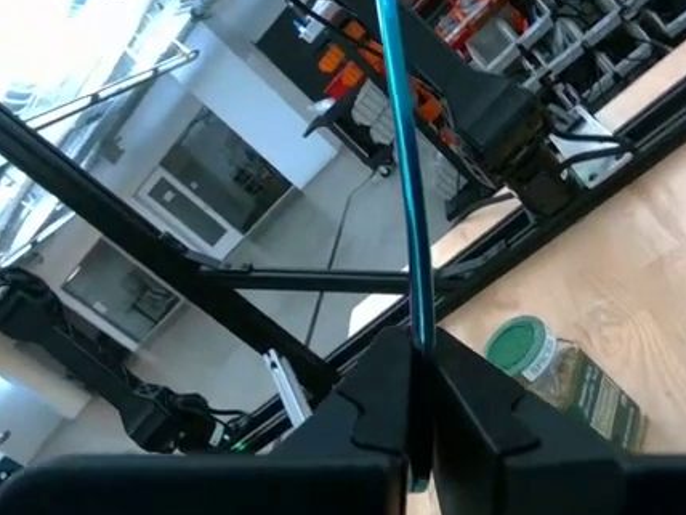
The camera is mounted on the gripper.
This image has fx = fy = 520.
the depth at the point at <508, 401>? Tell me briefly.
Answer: Estimated at 2.7 inches.
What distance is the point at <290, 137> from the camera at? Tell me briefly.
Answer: Roughly 194.6 inches from the viewpoint.
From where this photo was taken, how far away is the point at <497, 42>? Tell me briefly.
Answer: It's roughly 75.5 inches from the lens.
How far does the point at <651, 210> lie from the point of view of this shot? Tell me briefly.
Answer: Depth: 17.4 inches.
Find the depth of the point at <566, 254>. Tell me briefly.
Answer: It's roughly 19.5 inches from the lens.
